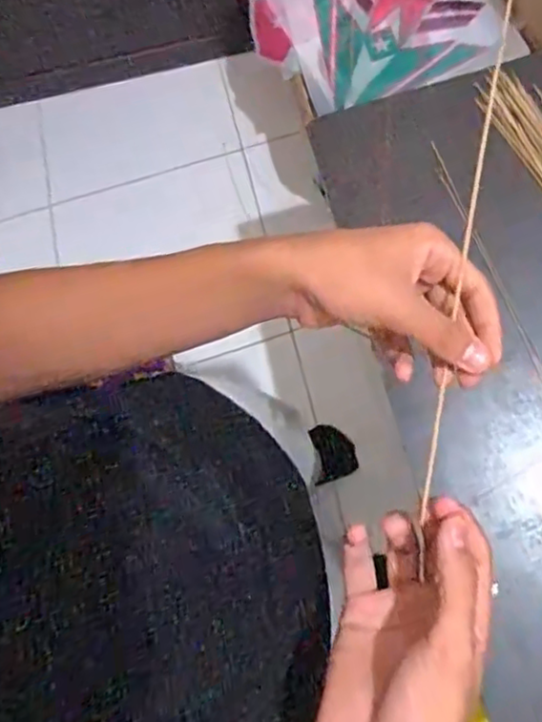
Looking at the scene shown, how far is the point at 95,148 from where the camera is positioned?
5.664ft

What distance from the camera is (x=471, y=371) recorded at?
0.36 meters

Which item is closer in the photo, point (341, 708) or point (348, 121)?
point (341, 708)

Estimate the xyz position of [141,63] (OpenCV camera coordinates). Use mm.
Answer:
(-358, -826, 1621)

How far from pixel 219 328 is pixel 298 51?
89.1 cm

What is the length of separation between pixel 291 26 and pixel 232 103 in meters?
0.50

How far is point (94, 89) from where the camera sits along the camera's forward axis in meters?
1.71

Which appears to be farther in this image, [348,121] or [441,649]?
[348,121]

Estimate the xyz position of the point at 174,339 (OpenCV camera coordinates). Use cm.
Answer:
(-5.7, -2.1, 41.0)

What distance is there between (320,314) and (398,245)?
0.06 meters

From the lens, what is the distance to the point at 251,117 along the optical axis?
1.58m

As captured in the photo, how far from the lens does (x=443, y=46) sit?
999 millimetres

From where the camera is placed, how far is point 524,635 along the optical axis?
2.121 feet

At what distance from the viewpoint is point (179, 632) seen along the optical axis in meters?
0.47

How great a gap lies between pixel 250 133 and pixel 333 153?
0.88 meters

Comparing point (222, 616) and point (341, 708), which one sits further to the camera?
point (222, 616)

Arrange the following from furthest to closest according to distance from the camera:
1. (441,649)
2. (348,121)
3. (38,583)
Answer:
(348,121) > (38,583) > (441,649)

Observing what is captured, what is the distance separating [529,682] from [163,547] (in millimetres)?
382

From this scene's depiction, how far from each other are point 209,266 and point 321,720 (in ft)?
0.81

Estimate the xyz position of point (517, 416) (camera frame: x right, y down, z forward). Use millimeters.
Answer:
(263, 50, 665)

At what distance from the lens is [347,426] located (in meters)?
1.01

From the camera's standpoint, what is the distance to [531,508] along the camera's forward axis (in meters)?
0.65

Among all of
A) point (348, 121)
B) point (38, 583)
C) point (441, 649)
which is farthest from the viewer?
point (348, 121)
